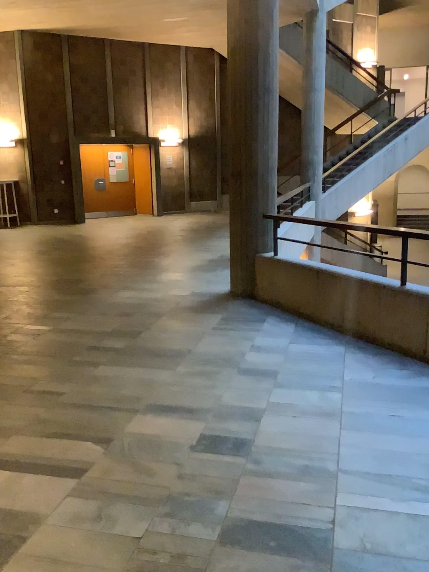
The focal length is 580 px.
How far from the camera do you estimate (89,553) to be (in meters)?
2.27

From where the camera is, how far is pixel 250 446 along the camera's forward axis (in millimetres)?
3121

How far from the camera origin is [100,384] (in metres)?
4.05

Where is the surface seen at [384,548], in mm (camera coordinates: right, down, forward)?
(661, 1020, 2288)

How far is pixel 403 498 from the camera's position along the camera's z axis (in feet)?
8.56

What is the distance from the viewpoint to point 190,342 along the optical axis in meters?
4.92

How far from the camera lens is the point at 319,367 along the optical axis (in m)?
4.29

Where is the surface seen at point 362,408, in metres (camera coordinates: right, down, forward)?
(0.90, 0.74, 3.56)

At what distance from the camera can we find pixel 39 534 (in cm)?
239

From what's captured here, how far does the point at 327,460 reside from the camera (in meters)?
2.95

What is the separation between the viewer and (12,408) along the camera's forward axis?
365 centimetres

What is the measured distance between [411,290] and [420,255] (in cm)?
35

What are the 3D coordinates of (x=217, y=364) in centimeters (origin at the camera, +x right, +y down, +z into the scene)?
(2, 60, 441)

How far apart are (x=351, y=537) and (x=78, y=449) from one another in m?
1.50

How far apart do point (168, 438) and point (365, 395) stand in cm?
134

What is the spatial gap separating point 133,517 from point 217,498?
39cm
